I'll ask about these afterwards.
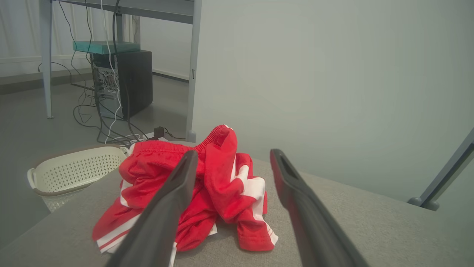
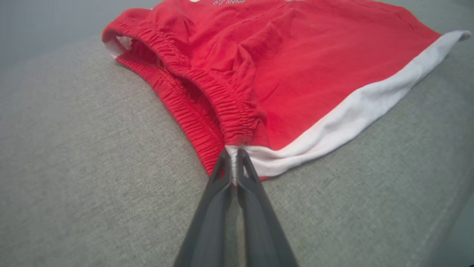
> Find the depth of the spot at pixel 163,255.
0.091 meters
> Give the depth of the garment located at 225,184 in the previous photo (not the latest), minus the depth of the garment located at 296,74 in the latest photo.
0.078 meters
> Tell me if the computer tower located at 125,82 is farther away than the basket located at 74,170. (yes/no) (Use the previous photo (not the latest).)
yes
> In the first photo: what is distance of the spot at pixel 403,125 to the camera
0.585 meters
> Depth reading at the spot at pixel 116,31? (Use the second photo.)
0.152 meters
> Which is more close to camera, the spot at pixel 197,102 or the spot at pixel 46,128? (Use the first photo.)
the spot at pixel 197,102
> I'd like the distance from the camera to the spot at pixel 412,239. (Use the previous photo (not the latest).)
0.298 meters
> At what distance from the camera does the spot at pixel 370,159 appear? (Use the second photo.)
0.124 meters
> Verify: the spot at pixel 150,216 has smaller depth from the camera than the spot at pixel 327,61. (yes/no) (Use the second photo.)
yes
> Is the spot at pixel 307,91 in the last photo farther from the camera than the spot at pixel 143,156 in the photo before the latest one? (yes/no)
no
